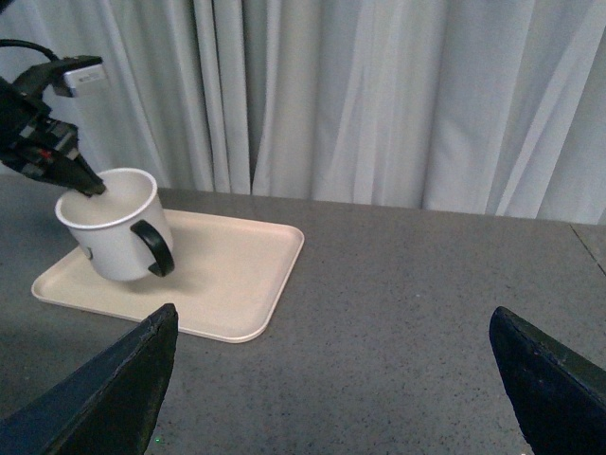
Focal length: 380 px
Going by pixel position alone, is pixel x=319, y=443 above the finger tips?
no
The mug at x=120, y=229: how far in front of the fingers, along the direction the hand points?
about 9.8 inches
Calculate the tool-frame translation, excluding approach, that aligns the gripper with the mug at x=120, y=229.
left 7.5 inches and down 4.6 inches
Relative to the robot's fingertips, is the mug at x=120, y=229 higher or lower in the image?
higher
